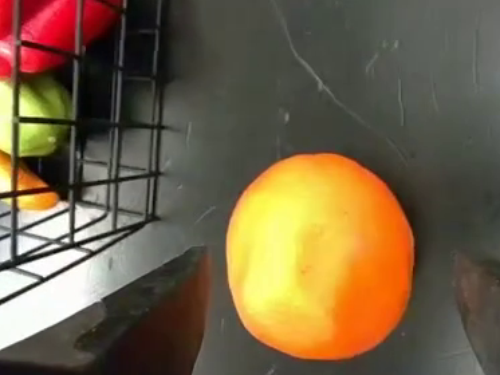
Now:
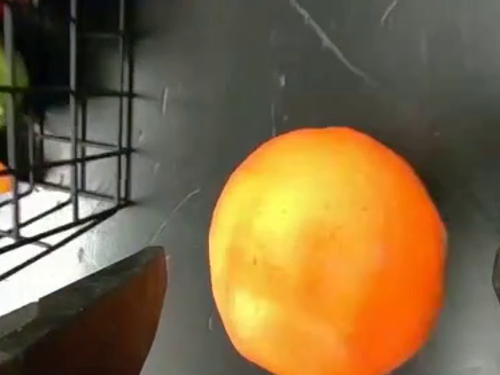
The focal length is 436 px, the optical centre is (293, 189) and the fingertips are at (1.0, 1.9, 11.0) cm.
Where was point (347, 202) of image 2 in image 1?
[333, 209]
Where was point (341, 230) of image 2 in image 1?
[327, 230]
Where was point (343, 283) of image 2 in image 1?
[330, 270]
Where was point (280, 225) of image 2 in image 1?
[281, 227]
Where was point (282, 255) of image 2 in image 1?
[282, 250]
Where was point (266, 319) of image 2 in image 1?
[269, 301]
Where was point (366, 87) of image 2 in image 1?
[353, 122]
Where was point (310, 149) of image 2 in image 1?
[304, 169]
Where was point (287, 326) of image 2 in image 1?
[286, 306]
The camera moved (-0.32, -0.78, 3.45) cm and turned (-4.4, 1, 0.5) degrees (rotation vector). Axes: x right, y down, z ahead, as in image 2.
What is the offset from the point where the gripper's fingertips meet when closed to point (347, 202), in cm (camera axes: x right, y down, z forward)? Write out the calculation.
Match in image 1: (333, 209)
Lens distortion: small
Corrected for the turn = (333, 209) rotated by (4.4, -1, -0.5) degrees = (325, 175)
Shift in y = 175 - 202 = -27 px
Pixels from centre = 175 - 189 = -14 px
Depth = (focal length · move down - pixels from centre · move ahead) / shift = (436 · (-0.78) - (-14) · 3.45) / (-27) = (-340.08 - (-48.3)) / (-27) = -291.78 / (-27) = 10.8 cm
Right of the camera = (x - centre x) · depth / focal length = (347 - 293) · 10.8 / 436 = 1.3 cm
Down from the camera = (y - centre y) · depth / focal length = (202 - 189) · 10.8 / 436 = 0.3 cm
From the fingertips = (right, down, depth) - fingertips = (1.3, 0.3, 10.8) - (1.0, 1.9, 11.0) = (0.3, -1.6, -0.2) cm
Would closing now pinch that exact spot? maybe
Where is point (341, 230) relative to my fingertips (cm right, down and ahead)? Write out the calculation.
Match in image 1: (327, 230)
Lens distortion: small
Corrected for the turn = (327, 230) rotated by (4.4, -1, -0.5) degrees = (319, 196)
Shift in y = 196 - 230 = -34 px
Pixels from centre = 196 - 189 = 7 px
Depth = (focal length · move down - pixels from centre · move ahead) / shift = (436 · (-0.78) - 7 · 3.45) / (-34) = (-340.08 - 24.15) / (-34) = -364.23 / (-34) = 10.7 cm
Right of the camera = (x - centre x) · depth / focal length = (341 - 293) · 10.7 / 436 = 1.2 cm
Down from the camera = (y - centre y) · depth / focal length = (230 - 189) · 10.7 / 436 = 1.0 cm
From the fingertips = (right, down, depth) - fingertips = (1.2, 1.0, 10.7) - (1.0, 1.9, 11.0) = (0.2, -0.9, -0.3) cm
Would closing now pinch that exact spot? yes
